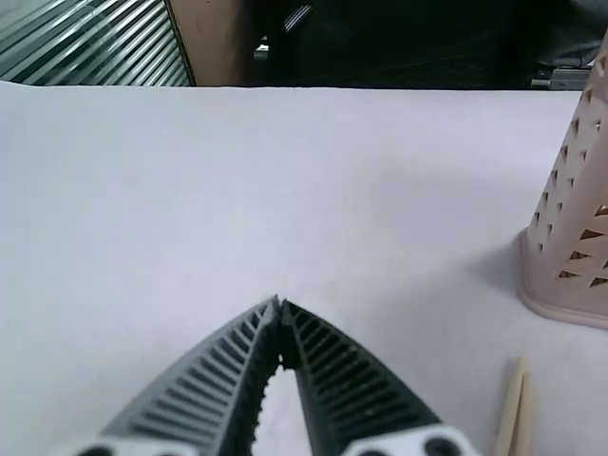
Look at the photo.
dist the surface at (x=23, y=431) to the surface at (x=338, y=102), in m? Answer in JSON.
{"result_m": 0.383}
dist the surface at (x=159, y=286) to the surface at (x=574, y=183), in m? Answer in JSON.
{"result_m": 0.261}
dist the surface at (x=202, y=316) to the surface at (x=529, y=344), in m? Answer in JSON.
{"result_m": 0.197}
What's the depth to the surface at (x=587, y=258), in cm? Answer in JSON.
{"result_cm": 22.1}
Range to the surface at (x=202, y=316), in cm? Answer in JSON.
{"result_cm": 28.3}
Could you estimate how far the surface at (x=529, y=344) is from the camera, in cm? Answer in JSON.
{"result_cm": 24.0}
